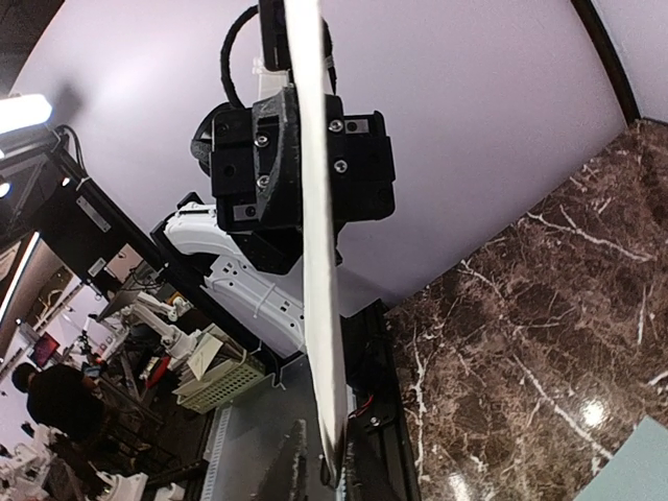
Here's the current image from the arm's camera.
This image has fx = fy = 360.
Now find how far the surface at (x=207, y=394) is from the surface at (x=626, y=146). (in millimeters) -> about 1109mm
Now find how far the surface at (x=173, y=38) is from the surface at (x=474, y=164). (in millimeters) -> about 597mm
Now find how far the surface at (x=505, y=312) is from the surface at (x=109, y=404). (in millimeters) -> about 2834mm
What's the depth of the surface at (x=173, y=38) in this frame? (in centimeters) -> about 52.0cm
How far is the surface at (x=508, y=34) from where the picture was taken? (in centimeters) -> about 51.2cm
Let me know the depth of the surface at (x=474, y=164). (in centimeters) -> about 61.7cm
